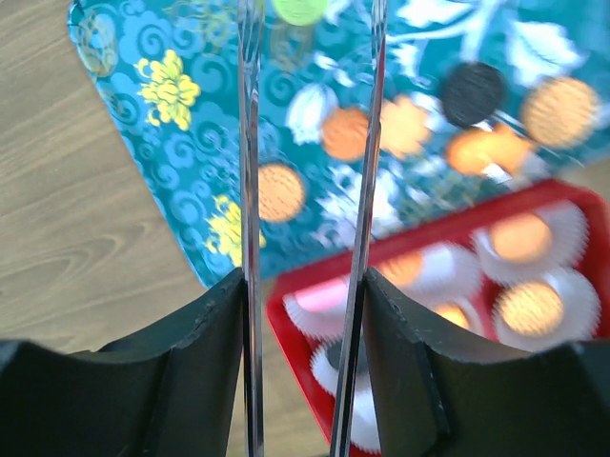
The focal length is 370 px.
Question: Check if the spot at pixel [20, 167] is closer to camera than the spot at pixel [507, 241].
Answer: no

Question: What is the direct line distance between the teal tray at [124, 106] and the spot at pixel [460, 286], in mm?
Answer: 320

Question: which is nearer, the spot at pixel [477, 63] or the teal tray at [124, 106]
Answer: spot at pixel [477, 63]

